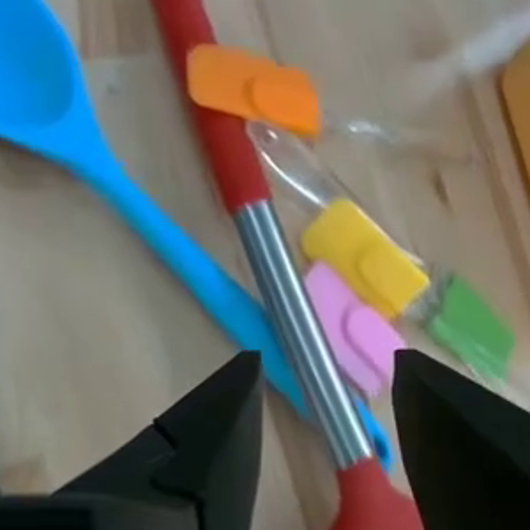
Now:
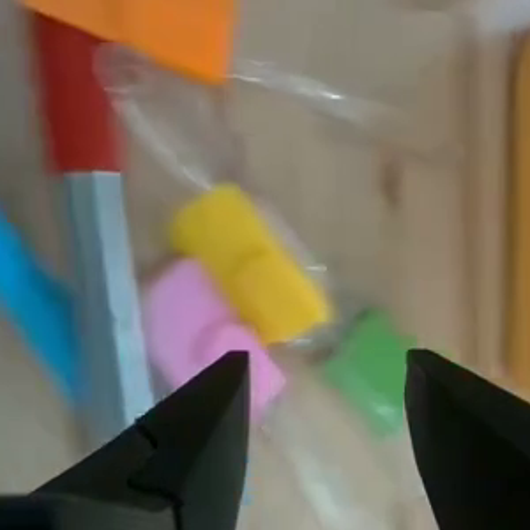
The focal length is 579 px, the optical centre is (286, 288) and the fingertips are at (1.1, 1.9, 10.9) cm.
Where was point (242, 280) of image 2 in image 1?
[363, 268]
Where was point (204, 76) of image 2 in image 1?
[308, 130]
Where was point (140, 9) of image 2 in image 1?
[262, 94]
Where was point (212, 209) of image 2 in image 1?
[330, 219]
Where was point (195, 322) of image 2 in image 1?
[338, 307]
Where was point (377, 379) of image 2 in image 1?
[470, 328]
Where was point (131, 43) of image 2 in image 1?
[263, 117]
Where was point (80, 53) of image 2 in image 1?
[236, 127]
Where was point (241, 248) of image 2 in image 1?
[356, 245]
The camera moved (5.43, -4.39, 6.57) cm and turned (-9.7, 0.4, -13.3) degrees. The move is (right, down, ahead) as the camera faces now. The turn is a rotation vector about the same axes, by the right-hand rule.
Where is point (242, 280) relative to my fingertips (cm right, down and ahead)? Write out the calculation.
Same point in image 1: (363, 268)
Lens distortion: small
Corrected for the turn = (363, 268) rotated by (9.7, -0.4, 13.3) degrees = (374, 188)
Disparity in x = 374 - 242 = 132 px
Pixels from centre = 374 - 286 = 88 px
Depth = (focal length * move right - pixels from centre * move ahead) / disparity = (579 * 5.43 - 88 * 6.57) / 132 = (3143.97 - 578.16) / 132 = 2565.81 / 132 = 19.4 cm
Right of the camera = (x - centre x) * depth / focal length = (242 - 286) * 19.4 / 579 = -1.5 cm
Down from the camera = (y - centre y) * depth / focal length = (280 - 288) * 19.4 / 579 = -0.3 cm
Offset = (right, down, depth) - fingertips = (-1.5, -0.3, 19.4) - (1.1, 1.9, 10.9) = (-2.6, -2.2, 8.5) cm
Would the fingertips close on that exact spot? no
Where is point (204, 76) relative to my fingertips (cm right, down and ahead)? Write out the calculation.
Same point in image 1: (308, 130)
Lens distortion: small
Corrected for the turn = (308, 130) rotated by (9.7, -0.4, 13.3) degrees = (355, 29)
Disparity in x = 355 - 204 = 151 px
Pixels from centre = 355 - 286 = 69 px
Depth = (focal length * move right - pixels from centre * move ahead) / disparity = (579 * 5.43 - 69 * 6.57) / 151 = (3143.97 - 453.33) / 151 = 2690.64 / 151 = 17.8 cm
Right of the camera = (x - centre x) * depth / focal length = (204 - 286) * 17.8 / 579 = -2.5 cm
Down from the camera = (y - centre y) * depth / focal length = (76 - 288) * 17.8 / 579 = -6.5 cm
Offset = (right, down, depth) - fingertips = (-2.5, -6.5, 17.8) - (1.1, 1.9, 10.9) = (-3.6, -8.4, 6.9) cm
Would the fingertips close on that exact spot? no
